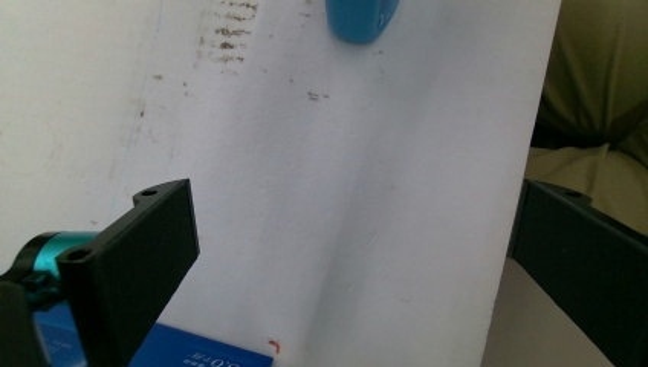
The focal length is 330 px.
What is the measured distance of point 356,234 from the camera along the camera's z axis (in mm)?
244

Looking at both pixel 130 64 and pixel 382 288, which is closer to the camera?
pixel 382 288

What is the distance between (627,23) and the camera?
1.141 feet

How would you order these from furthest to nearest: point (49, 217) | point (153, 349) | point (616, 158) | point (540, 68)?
point (616, 158), point (49, 217), point (540, 68), point (153, 349)

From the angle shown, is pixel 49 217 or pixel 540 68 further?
pixel 49 217

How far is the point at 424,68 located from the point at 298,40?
98 millimetres

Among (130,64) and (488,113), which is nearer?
(488,113)

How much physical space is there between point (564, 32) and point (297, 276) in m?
0.386

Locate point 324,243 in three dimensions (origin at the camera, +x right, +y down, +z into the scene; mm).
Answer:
(0, 45, 245)

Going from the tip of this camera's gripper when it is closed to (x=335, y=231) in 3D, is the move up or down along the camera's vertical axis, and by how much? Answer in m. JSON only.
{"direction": "down", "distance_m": 0.028}

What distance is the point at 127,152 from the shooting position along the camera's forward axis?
26.1cm

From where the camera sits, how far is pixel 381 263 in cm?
24.2

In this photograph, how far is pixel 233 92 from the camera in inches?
10.14

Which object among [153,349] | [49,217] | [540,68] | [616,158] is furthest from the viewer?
[616,158]

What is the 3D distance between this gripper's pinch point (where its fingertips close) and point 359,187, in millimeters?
134

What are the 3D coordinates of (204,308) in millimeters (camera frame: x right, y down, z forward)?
(-90, 94, 249)

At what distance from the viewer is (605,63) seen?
0.363 meters

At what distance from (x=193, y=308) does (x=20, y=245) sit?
15.1cm

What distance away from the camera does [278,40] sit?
0.845ft

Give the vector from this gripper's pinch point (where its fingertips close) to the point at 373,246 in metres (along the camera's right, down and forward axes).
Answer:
(0.026, 0.039, 0.129)

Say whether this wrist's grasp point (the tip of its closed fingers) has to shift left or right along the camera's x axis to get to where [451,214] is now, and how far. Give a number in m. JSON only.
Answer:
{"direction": "right", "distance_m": 0.083}

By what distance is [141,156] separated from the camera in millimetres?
260

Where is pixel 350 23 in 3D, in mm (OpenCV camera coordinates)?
(18, -110, 228)

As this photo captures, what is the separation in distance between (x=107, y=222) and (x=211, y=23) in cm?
17.7

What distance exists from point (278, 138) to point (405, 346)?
178 millimetres

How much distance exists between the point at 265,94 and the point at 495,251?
0.677ft

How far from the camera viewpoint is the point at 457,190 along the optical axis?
0.791ft
